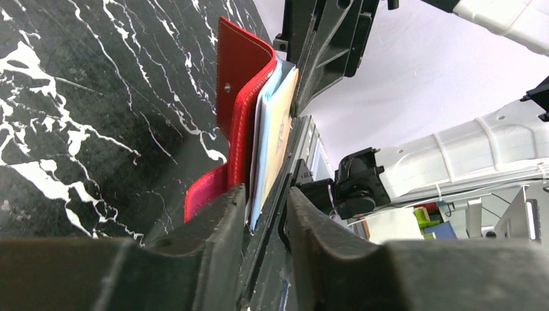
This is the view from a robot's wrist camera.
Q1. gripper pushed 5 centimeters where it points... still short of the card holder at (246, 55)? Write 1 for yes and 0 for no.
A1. 1

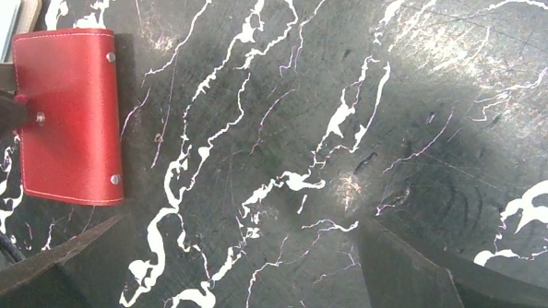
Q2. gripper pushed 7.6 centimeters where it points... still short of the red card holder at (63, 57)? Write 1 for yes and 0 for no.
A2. 1

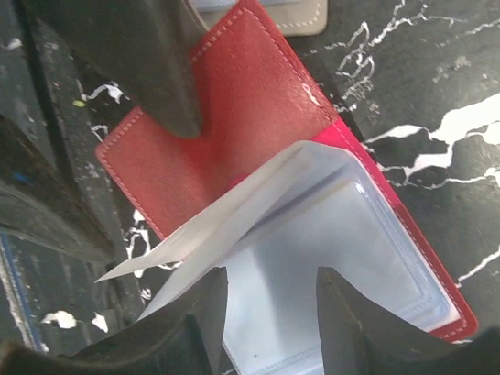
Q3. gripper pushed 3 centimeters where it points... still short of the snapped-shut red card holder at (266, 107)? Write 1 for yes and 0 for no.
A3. 1

